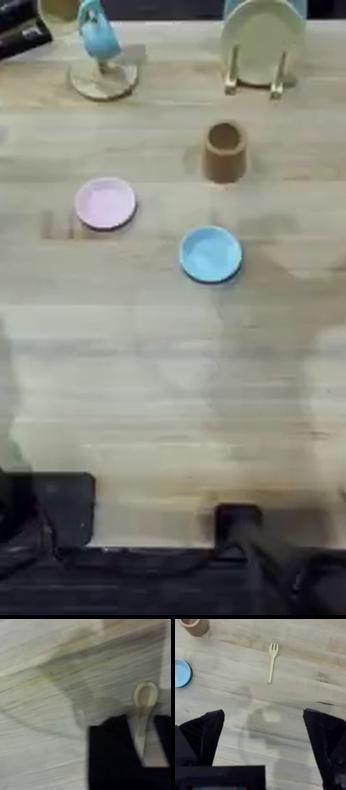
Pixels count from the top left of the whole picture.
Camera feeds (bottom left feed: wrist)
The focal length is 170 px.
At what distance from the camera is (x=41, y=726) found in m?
0.210

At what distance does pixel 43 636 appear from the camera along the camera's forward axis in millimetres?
163

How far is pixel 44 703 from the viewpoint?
196 mm

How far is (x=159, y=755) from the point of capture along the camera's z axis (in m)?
0.227

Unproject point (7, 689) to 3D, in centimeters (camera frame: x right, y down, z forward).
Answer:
(-8.1, -1.5, 19.0)

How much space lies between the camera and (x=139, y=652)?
16.5 centimetres

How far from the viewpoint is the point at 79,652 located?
0.551ft

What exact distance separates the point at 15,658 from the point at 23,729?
8.4cm

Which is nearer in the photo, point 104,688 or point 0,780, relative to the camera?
point 104,688

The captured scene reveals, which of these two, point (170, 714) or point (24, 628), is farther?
point (170, 714)

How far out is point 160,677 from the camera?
17.6 cm

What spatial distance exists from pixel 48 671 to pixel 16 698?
0.047 metres

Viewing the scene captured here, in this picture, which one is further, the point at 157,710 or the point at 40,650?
the point at 157,710

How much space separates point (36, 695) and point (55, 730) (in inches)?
1.93

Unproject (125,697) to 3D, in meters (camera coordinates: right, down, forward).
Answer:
(0.045, -0.008, 0.188)

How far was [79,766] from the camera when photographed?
0.786 feet

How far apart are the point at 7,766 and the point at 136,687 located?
19.8 cm
